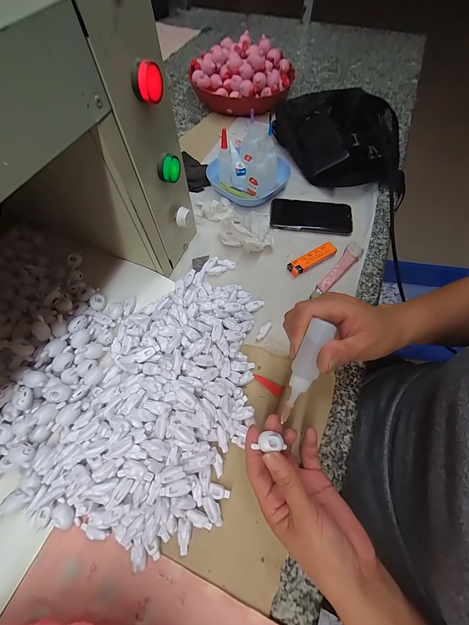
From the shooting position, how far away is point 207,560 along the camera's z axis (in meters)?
0.25

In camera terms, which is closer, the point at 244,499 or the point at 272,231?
the point at 244,499

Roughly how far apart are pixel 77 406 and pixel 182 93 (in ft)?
2.59

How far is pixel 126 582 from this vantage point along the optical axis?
0.24 meters

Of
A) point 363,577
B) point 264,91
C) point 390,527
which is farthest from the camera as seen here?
point 264,91

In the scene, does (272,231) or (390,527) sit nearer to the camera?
(390,527)

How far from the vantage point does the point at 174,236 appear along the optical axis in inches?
14.90

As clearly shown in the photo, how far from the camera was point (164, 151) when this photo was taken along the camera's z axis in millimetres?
282

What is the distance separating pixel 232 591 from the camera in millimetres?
236

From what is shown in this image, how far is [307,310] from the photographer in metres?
0.22

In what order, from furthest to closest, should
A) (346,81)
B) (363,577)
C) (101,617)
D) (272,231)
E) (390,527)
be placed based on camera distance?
1. (346,81)
2. (272,231)
3. (390,527)
4. (101,617)
5. (363,577)

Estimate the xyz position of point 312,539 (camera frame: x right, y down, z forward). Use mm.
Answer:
(63, 181, 205)

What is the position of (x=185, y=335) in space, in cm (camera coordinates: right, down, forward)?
(-6.0, 2.9, 31.5)

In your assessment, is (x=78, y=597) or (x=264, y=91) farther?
(x=264, y=91)

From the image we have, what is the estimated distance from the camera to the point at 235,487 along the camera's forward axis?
0.27 m

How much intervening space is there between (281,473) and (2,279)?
0.44 m

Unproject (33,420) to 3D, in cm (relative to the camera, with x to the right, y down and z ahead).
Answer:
(-20.2, 10.8, 25.7)

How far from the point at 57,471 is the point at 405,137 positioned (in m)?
0.81

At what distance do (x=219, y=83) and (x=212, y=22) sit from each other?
69.7cm

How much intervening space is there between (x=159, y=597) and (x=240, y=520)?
9.4 cm

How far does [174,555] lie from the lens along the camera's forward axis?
248 mm

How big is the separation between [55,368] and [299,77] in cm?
94.7

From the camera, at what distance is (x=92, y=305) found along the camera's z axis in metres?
0.34
